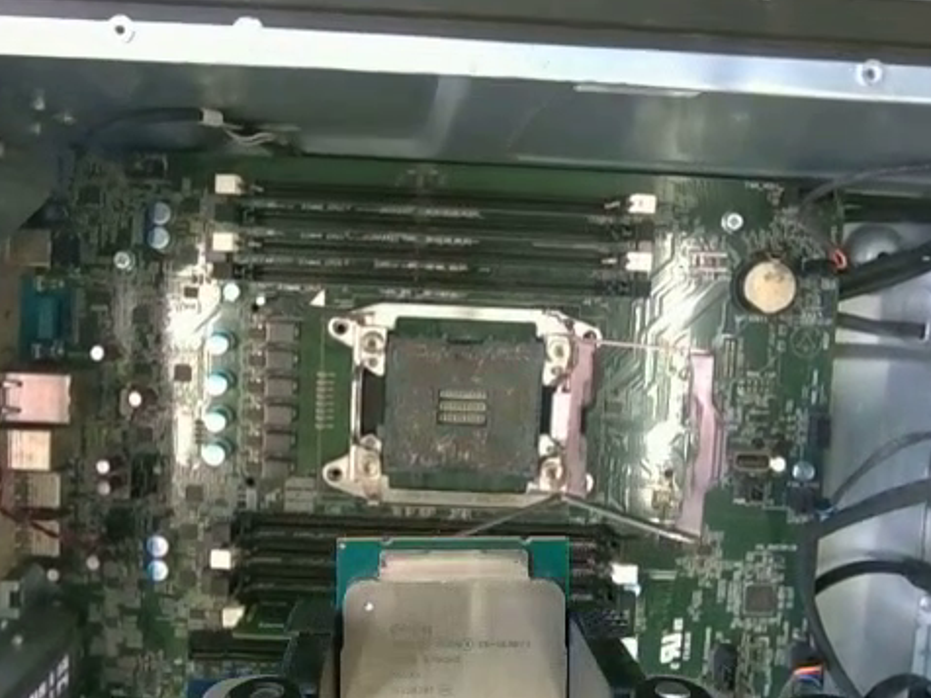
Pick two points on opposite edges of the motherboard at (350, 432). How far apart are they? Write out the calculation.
True size ≈ 30.4 cm
Endpoints: (5, 427), (829, 441)
Size in the image = sqrt((829 - 5)^2 + (441 - 427)^2) = 824 px
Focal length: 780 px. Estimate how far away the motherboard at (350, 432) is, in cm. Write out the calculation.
Depth = focal length * true size / size in the image = 780 * 30.4 / 824 = 28.8 cm
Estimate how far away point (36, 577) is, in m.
0.286
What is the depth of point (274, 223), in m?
0.289
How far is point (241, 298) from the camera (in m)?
0.293
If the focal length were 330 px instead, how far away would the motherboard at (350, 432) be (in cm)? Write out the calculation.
Depth = focal length * true size / size in the image = 330 * 30.4 / 824 = 12.2 cm
